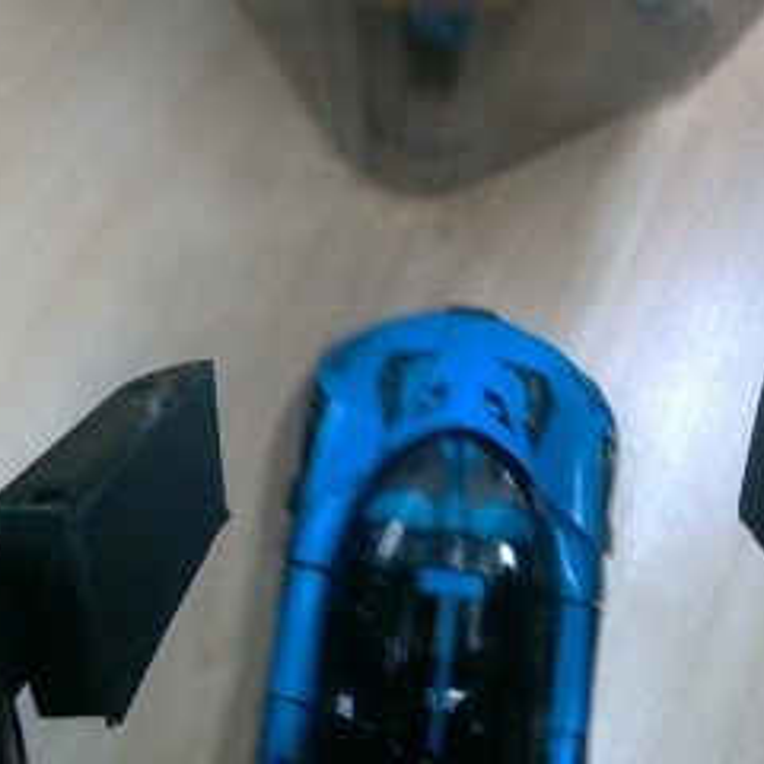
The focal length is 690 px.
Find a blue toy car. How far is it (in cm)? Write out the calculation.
Location: (431, 670)
Edge pixels: (293, 528), (600, 559)
Size in pixels = sqrt((600 - 293)^2 + (559 - 528)^2) = 309 px
Real size: about 6.2 cm
Depth = focal length * real size / size in pixels = 690 * 6.2 / 309 = 13.8 cm
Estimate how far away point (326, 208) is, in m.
0.18
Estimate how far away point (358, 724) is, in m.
0.13
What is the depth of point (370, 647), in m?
0.13
